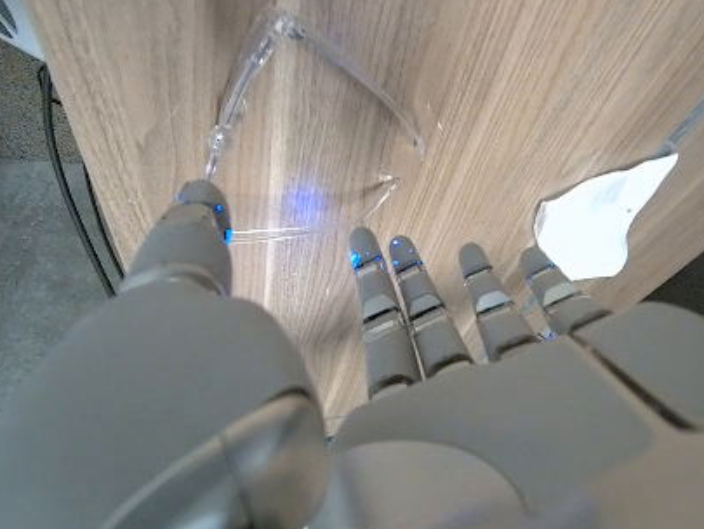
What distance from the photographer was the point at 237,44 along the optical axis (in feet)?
0.725

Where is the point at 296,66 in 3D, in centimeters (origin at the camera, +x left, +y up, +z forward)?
(3.1, 10.5, 23.4)

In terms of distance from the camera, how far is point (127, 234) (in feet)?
1.012

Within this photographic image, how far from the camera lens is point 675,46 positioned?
25.9 cm

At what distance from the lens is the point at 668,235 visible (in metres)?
0.462

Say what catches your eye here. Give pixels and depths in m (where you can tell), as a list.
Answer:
- tissue (600, 218): 0.371 m
- glasses (315, 82)

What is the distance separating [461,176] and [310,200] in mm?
127

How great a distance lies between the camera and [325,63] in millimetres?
235

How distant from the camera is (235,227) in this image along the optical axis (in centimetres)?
32.1

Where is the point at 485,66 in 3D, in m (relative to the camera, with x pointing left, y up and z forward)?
(-0.090, 0.120, 0.251)

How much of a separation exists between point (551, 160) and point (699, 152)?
0.172m

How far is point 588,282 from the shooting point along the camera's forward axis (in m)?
0.517

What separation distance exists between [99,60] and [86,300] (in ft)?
3.209

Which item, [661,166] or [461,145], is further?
[661,166]

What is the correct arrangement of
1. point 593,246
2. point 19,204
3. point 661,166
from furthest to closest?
point 19,204
point 593,246
point 661,166

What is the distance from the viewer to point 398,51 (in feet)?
0.772

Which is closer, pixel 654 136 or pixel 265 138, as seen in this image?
pixel 265 138

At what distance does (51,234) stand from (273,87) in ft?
3.747
